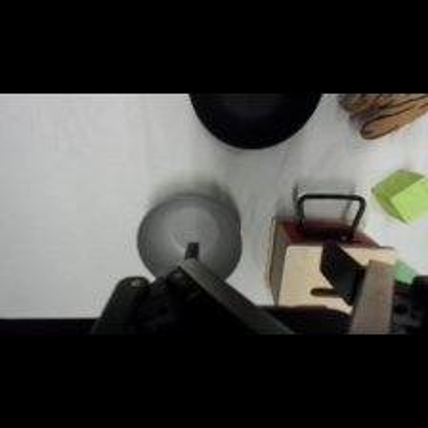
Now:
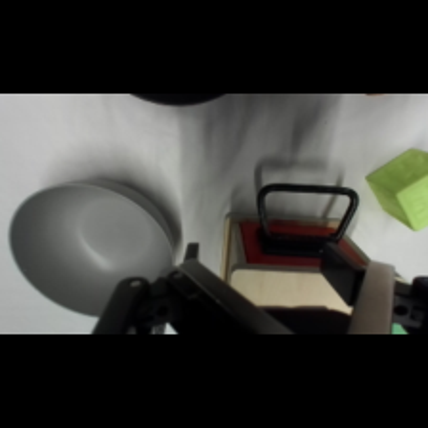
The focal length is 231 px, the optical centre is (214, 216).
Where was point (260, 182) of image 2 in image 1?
[297, 193]
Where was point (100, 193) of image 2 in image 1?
[188, 204]
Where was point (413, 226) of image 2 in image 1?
[405, 220]
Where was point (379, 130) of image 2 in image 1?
[377, 158]
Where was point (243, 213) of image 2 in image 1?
[284, 216]
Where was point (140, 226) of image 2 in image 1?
[211, 226]
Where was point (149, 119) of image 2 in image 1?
[224, 155]
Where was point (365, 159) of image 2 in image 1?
[369, 177]
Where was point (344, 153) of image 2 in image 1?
[354, 173]
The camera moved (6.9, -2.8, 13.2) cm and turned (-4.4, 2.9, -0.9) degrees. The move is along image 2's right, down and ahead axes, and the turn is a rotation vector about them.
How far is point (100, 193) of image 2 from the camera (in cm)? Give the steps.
Match in image 1: (188, 204)
Lens distortion: small
With the camera's turn undone = (188, 204) rotated by (4.4, -2.9, 0.9) degrees = (176, 185)
Shift in x = 176 - 100 = 76 px
Pixels from centre = 176 - 214 = -38 px
Depth = (focal length * move right - pixels from centre * move ahead) / shift = (231 * 6.9 - (-38) * 13.2) / 76 = (1593.9 - (-501.6)) / 76 = 2095.5 / 76 = 27.6 cm
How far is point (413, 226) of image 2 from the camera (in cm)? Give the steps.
Match in image 1: (405, 220)
Lens distortion: small
With the camera's turn undone = (405, 220) rotated by (4.4, -2.9, 0.9) degrees = (386, 205)
Shift in x = 386 - 413 = -27 px
Pixels from centre = 386 - 214 = 172 px
Depth = (focal length * move right - pixels from centre * move ahead) / shift = (231 * 6.9 - 172 * 13.2) / (-27) = (1593.9 - 2270.4) / (-27) = -676.5 / (-27) = 25.1 cm
